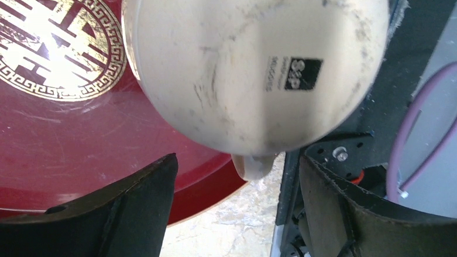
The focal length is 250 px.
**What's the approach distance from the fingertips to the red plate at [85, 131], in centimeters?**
2.2 centimeters.

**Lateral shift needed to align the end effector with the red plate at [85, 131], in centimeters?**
10.1 centimeters to the left.

